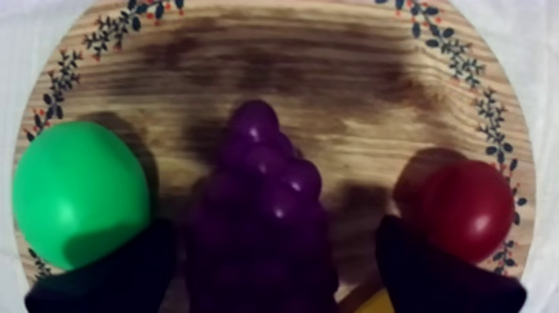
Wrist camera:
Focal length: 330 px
<question>What depth does the camera see the board at (274,59) at? A rough figure will do.</question>
<answer>I'd say 5 in.</answer>
<question>What depth does the camera see the spot at pixel (277,262) at? A rough figure will do.</question>
<answer>I'd say 4 in.</answer>
<question>What depth does the camera see the spot at pixel (408,74) at? A rough figure will do.</question>
<answer>I'd say 6 in.</answer>
<question>What depth does the camera see the spot at pixel (469,231) at? A rough figure will do.</question>
<answer>I'd say 4 in.</answer>
